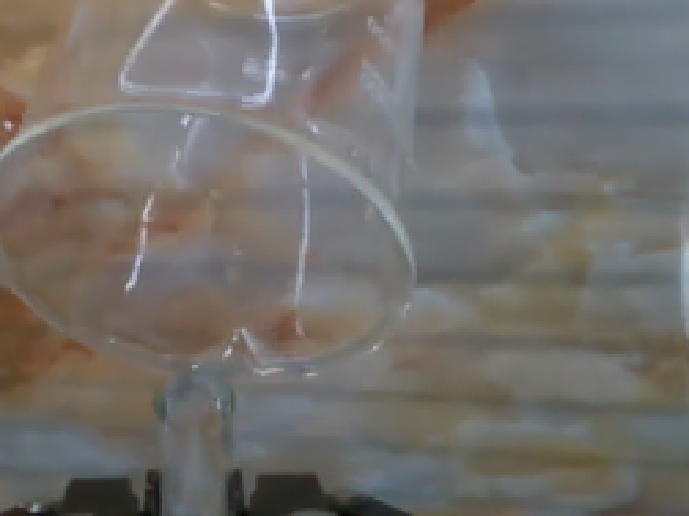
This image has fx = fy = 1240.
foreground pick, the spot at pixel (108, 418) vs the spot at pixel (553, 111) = the spot at pixel (553, 111)
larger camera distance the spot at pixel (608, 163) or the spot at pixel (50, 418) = the spot at pixel (50, 418)
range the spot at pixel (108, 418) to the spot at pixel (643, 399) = 0.230 meters
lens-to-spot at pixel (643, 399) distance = 0.498 meters
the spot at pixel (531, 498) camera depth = 0.570 meters
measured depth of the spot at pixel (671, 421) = 0.508 meters
